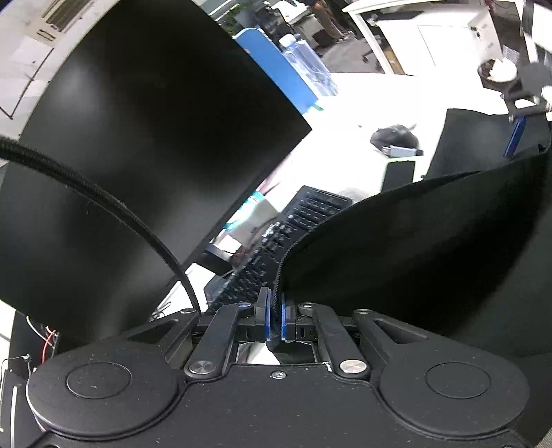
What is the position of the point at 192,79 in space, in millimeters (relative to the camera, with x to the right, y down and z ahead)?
(-126, -217, 310)

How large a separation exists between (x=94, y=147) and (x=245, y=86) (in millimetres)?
245

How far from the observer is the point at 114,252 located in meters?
0.341

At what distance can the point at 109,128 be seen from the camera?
0.275m

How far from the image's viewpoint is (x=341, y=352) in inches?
2.67

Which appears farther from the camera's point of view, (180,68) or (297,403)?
(180,68)

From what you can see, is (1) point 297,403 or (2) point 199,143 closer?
(1) point 297,403

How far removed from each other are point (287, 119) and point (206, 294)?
39.5 cm

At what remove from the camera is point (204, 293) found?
0.557m

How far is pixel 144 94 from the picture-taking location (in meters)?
0.283

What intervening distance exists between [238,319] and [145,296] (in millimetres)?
376

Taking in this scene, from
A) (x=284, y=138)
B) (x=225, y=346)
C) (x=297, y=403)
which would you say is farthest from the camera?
(x=284, y=138)

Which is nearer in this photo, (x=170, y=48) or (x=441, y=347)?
(x=441, y=347)

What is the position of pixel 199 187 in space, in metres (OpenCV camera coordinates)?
(-0.124, -0.065, 0.379)

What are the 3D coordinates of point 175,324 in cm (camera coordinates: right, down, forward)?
(-3.9, 3.5, 8.5)

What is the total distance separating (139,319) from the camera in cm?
40.1

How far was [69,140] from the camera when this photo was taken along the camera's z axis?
0.247 m

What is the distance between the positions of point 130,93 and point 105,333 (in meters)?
0.412

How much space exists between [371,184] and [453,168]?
143 millimetres

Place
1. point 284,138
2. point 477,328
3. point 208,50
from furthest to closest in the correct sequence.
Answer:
point 284,138
point 208,50
point 477,328

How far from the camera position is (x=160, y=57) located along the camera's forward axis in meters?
0.271

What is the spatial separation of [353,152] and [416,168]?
0.475ft

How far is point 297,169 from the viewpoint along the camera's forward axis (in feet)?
1.889
